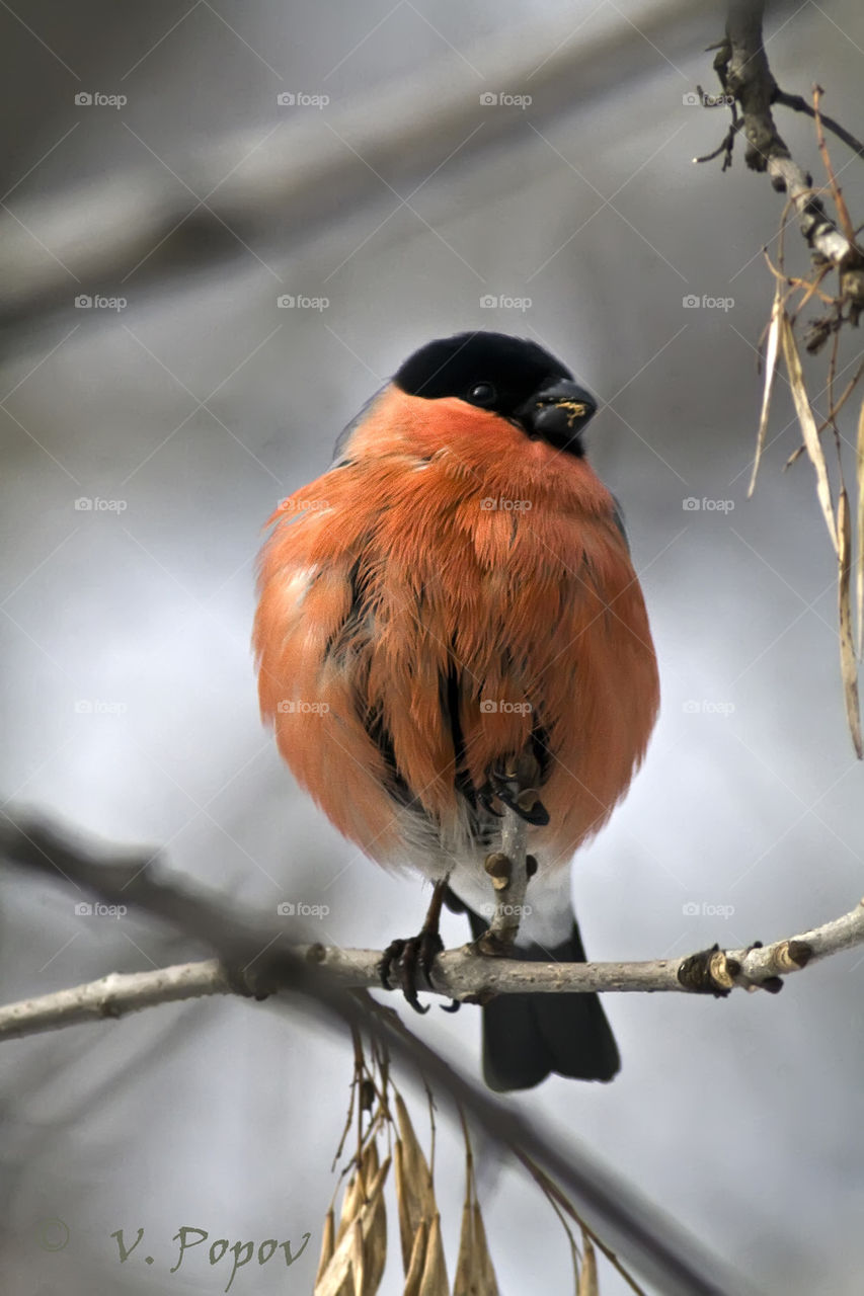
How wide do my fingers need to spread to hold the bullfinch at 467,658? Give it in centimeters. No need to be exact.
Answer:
The bullfinch at 467,658: about 8 centimeters.
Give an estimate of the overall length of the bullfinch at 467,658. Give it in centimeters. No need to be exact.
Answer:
Looks like 15 centimeters.
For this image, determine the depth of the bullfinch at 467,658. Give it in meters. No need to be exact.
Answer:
It's about 0.32 meters away.
